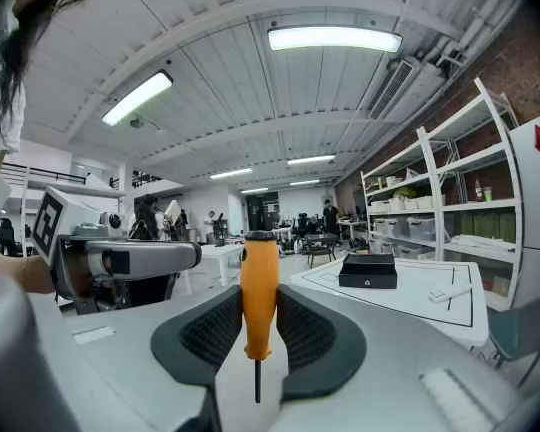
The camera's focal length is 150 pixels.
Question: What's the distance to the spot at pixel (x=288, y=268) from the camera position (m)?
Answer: around 3.282 m

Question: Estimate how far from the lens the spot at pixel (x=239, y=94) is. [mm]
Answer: around 1796 mm

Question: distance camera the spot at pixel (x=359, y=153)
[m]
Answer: around 4.297 m

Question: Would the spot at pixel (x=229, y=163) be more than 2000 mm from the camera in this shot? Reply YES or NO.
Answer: YES

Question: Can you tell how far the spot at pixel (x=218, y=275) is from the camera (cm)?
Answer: around 300.5 cm

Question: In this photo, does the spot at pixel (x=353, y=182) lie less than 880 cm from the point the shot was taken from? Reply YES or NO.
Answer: YES

